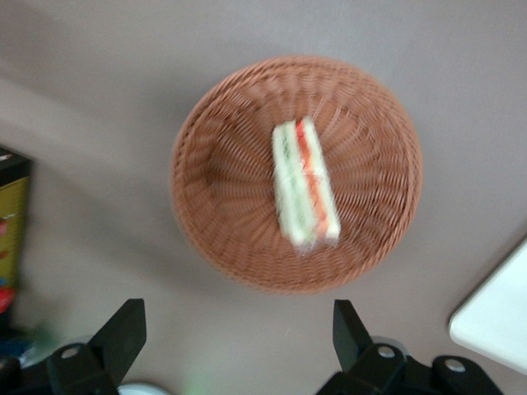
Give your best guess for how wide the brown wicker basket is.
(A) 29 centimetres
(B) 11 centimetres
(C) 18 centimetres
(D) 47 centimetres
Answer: A
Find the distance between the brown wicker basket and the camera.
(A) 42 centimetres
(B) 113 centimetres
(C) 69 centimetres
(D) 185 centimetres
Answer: A
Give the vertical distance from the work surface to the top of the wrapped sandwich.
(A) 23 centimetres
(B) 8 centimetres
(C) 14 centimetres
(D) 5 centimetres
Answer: C
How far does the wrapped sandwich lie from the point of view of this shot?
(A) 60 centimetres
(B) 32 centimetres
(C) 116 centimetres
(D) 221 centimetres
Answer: B
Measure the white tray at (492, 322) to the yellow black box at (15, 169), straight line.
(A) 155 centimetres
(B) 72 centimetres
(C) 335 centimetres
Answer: B
